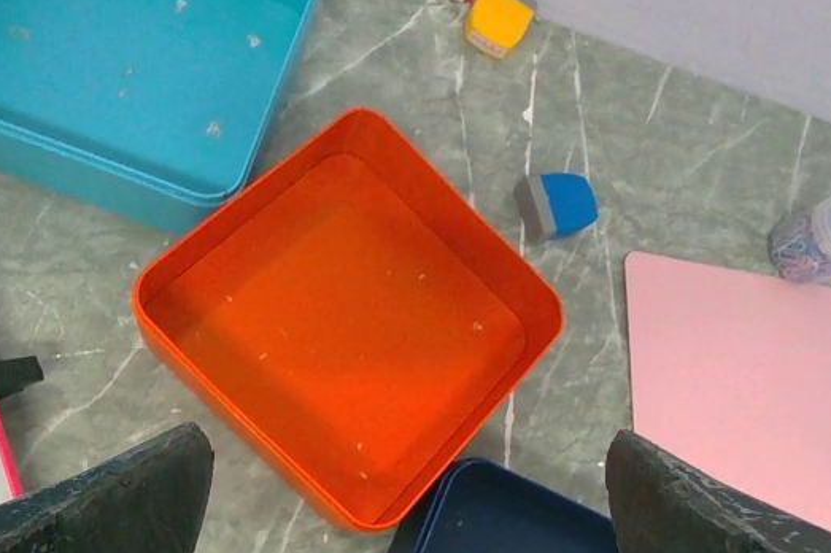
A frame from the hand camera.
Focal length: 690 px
gripper left or right of the orange tray seen at (348, 313)?
(A) left
(B) right
B
Would moving the gripper ahead by 100 mm carry its fingertips past the orange tray seen at (348, 313)?
(A) Yes
(B) No
B
